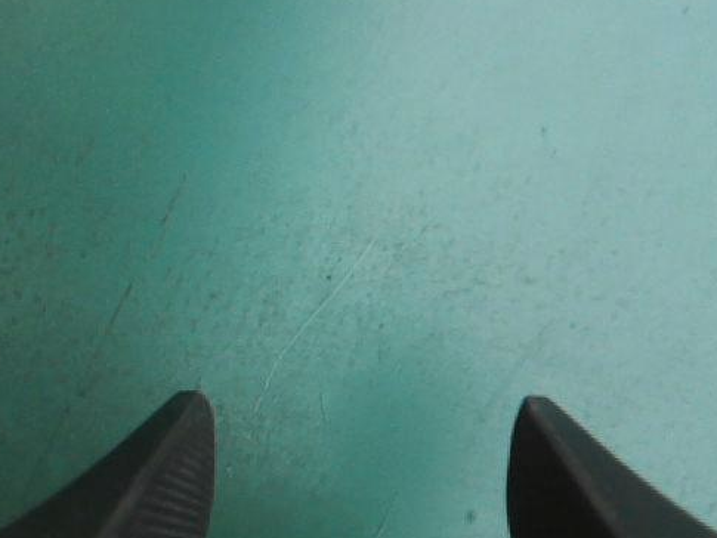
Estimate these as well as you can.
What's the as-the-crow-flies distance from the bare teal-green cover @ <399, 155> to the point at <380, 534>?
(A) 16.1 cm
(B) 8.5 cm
(A)
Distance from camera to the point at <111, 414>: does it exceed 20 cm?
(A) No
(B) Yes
(B)
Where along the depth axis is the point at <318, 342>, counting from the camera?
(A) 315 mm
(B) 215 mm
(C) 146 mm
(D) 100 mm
(A)
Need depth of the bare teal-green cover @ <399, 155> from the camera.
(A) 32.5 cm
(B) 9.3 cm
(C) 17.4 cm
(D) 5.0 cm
(A)
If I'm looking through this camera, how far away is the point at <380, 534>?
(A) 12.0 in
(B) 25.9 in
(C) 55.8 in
(A)
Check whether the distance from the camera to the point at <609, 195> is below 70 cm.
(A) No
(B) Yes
(B)
